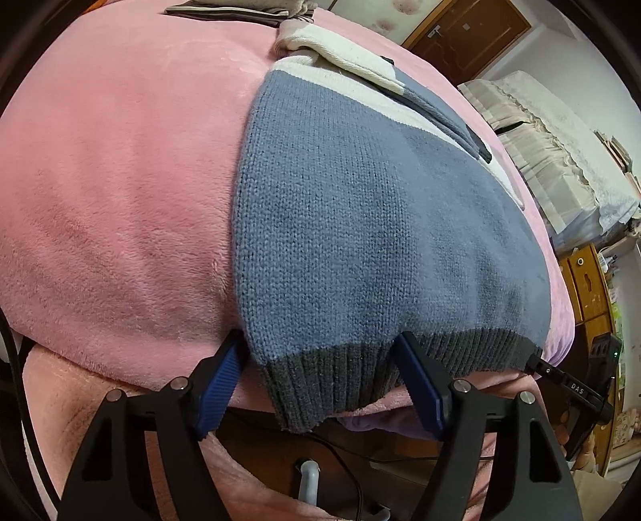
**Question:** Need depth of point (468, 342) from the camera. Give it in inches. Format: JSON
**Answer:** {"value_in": 5.5}

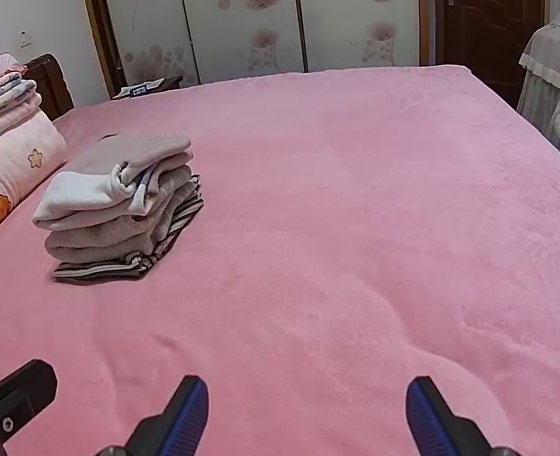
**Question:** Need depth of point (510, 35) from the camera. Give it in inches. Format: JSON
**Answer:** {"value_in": 89.1}

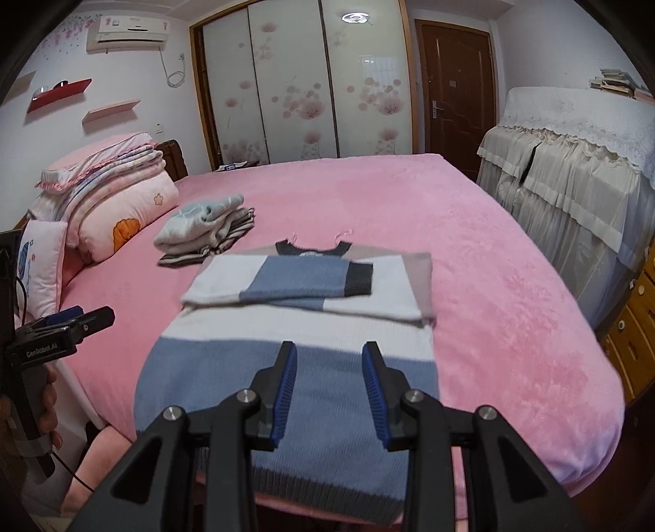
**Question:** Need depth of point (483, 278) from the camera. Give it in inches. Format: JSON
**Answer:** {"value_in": 16.5}

